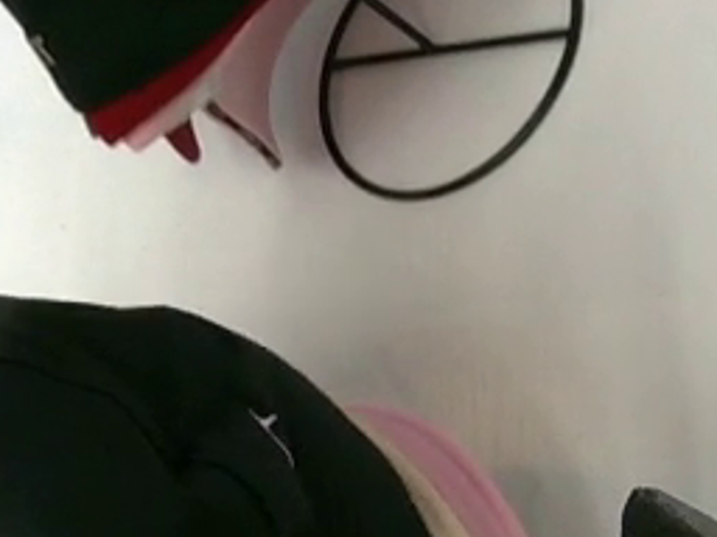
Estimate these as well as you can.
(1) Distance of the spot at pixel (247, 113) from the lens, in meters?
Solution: 0.451 meters
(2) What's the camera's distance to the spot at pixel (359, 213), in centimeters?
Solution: 52.9 centimeters
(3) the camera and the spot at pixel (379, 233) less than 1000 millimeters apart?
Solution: yep
